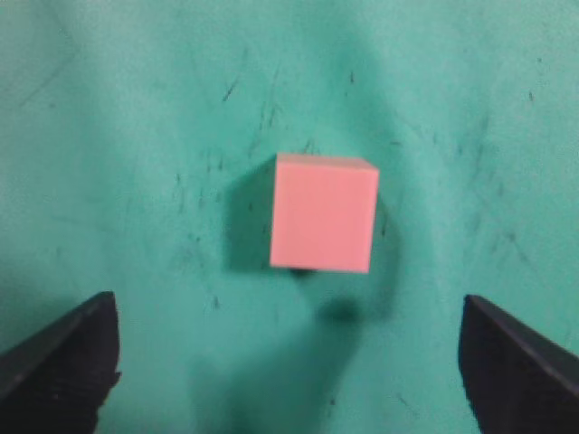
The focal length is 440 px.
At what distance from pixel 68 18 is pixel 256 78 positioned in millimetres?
69

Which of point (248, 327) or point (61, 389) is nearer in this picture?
point (61, 389)

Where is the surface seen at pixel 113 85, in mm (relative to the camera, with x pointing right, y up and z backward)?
(-64, 42, -161)

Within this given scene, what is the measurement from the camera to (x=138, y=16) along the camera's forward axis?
158 mm

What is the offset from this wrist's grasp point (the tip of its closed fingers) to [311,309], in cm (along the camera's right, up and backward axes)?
(0.9, -1.7, -5.2)

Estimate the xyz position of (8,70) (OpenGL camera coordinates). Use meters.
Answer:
(-0.102, 0.047, -0.162)

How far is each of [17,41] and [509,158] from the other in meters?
0.18

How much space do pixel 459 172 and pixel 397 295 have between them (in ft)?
0.17

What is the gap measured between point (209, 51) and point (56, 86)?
0.187ft

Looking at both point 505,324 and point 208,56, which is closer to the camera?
point 505,324

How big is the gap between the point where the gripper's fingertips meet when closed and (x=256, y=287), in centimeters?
5.2

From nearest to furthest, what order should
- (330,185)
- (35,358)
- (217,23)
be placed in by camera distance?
(35,358) → (330,185) → (217,23)

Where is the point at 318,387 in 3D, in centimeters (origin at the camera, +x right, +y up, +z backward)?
(1.1, -7.4, -17.7)

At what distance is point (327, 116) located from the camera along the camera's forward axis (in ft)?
0.53

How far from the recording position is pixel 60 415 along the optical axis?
0.290 ft

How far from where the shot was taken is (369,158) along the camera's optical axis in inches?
6.48

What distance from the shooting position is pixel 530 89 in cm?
16.2

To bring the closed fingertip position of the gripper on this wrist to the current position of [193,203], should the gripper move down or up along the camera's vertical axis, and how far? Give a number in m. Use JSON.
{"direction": "up", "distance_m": 0.024}

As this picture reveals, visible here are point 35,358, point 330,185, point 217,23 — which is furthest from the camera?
point 217,23

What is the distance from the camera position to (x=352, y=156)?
164 millimetres

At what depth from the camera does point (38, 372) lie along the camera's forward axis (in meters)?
0.08

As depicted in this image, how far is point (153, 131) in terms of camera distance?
0.16 metres

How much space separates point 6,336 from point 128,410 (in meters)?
0.06

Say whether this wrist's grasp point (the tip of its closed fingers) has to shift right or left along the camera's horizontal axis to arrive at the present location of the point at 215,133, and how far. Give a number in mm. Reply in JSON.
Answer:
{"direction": "left", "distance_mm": 27}

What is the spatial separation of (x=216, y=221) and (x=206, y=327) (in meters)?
0.04

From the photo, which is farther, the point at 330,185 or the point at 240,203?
the point at 240,203

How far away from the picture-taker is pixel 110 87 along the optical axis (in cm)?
16.2
